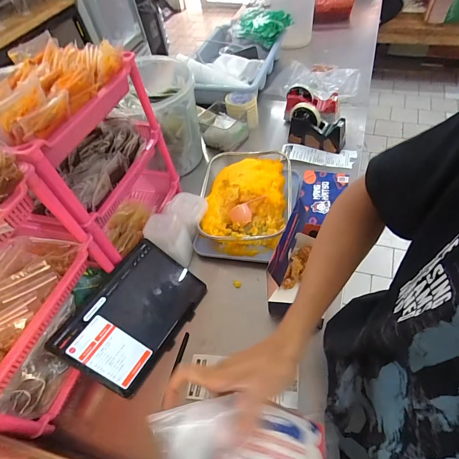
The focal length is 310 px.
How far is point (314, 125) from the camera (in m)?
0.866
